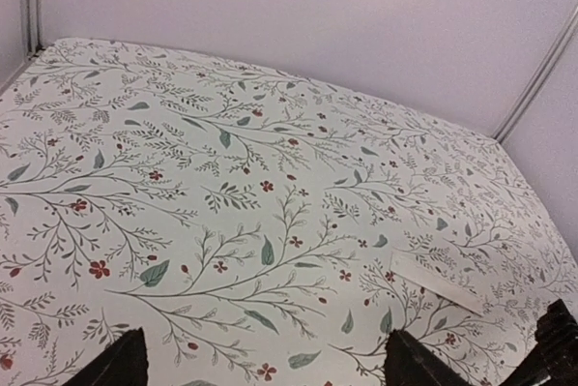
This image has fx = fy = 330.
* **the floral cloth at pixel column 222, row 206 offset left or right of the gripper:** Left by 47 millimeters.
* **the floral cloth axial distance ahead of gripper:** 239 millimeters.
